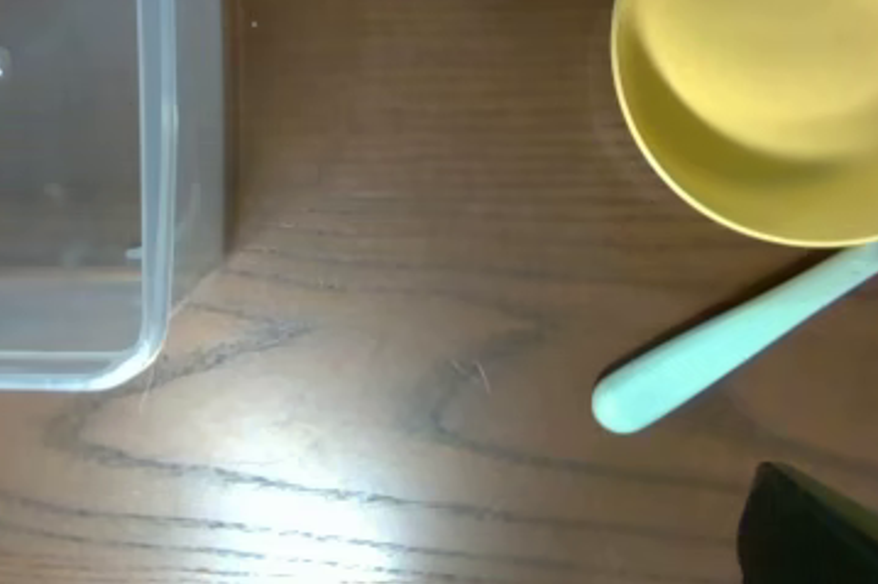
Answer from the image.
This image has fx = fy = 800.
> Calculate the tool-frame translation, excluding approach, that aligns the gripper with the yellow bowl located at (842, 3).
right by 15.9 cm, up by 3.1 cm
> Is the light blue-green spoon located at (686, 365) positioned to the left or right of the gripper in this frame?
right
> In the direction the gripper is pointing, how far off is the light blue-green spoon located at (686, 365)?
~15.8 cm
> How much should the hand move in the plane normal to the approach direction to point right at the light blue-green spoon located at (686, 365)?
right by 11.5 cm, down by 8.5 cm
